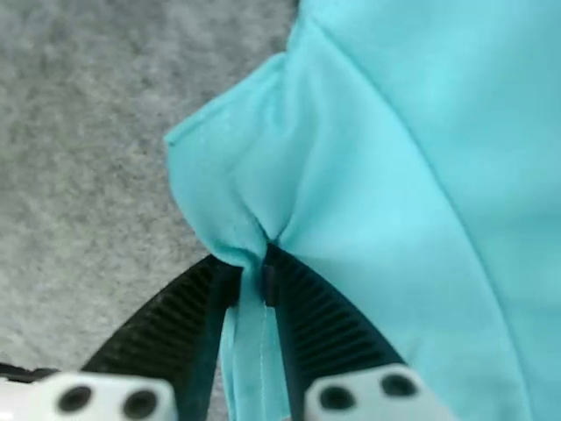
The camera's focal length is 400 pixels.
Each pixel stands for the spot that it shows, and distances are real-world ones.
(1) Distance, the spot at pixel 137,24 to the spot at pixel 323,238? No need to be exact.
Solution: 0.07 meters
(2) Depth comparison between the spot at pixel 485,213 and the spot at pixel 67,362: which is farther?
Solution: The spot at pixel 67,362
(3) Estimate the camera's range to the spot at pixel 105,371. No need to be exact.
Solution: 0.08 meters
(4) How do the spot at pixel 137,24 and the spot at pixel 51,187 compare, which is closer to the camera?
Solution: The spot at pixel 137,24
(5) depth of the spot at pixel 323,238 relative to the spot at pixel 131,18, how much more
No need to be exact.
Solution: 0.03 meters
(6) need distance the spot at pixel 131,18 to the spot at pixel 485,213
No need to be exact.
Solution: 0.10 meters
